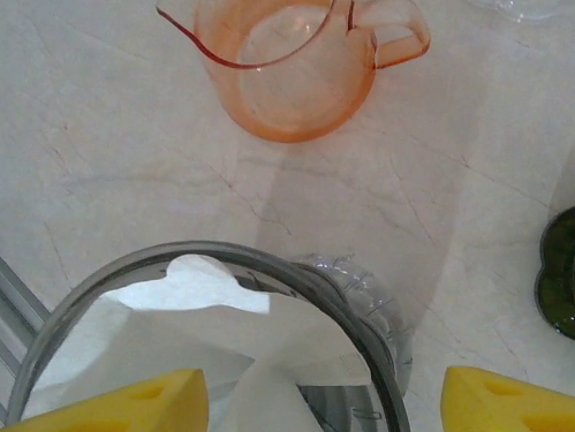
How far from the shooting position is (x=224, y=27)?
0.31 metres

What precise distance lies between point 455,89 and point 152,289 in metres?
0.23

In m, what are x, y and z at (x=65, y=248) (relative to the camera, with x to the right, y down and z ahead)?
(-0.155, 0.023, 0.324)

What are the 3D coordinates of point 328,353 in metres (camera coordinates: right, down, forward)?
(0.010, 0.032, 0.103)

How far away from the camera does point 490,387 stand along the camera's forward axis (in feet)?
0.25

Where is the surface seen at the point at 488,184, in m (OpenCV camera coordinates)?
(0.118, -0.018, 0.259)

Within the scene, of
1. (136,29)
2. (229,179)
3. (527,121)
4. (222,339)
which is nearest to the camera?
(222,339)

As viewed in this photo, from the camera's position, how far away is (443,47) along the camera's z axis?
0.896 ft

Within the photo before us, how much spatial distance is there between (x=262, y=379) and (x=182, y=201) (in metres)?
0.22

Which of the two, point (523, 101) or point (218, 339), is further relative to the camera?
point (523, 101)

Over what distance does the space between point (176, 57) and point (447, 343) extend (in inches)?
10.12

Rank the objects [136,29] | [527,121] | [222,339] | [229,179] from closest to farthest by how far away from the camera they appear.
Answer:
[222,339] → [527,121] → [229,179] → [136,29]

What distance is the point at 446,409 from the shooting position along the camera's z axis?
0.290ft

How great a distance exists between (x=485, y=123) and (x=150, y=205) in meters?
0.22

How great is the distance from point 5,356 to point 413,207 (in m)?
0.30

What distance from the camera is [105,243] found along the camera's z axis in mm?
317

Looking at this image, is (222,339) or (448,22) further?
(448,22)

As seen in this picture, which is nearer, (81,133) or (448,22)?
(448,22)

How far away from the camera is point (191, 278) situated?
0.360ft

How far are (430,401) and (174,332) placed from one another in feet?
0.64

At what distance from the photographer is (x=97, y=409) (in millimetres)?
75

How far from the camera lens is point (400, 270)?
0.27 meters

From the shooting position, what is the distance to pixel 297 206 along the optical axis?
286 mm
